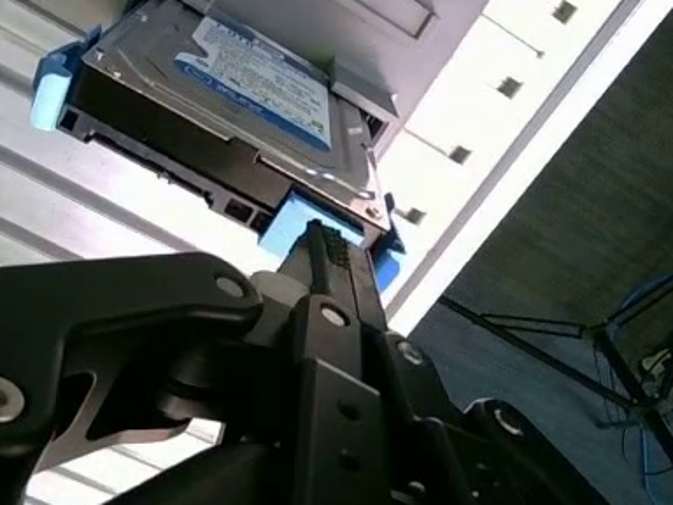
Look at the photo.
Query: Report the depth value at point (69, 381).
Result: Approximately 8.9 cm.
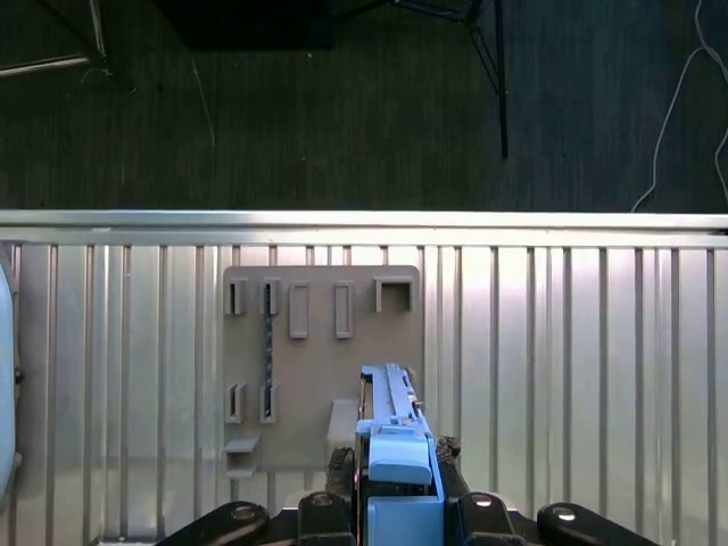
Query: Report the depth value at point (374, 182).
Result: Approximately 129.9 cm.
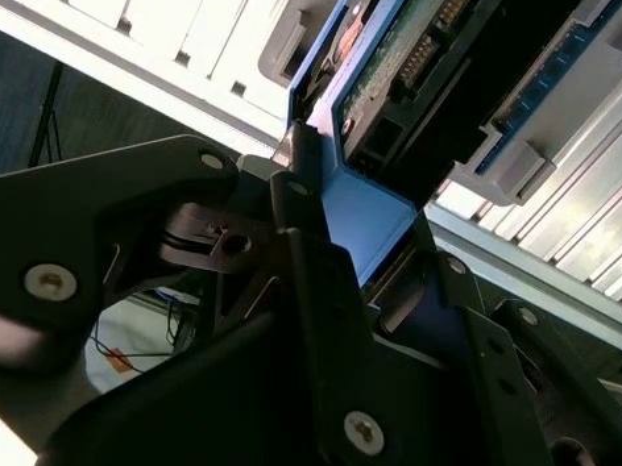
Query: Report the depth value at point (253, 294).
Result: Approximately 9.9 cm.
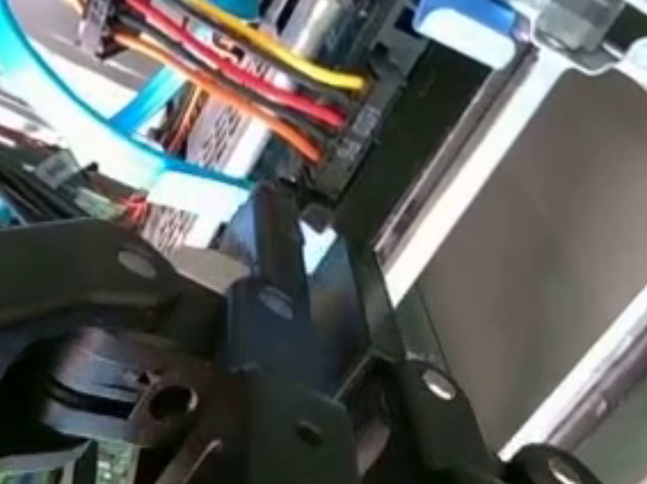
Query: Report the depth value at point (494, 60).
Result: Approximately 15.8 cm.
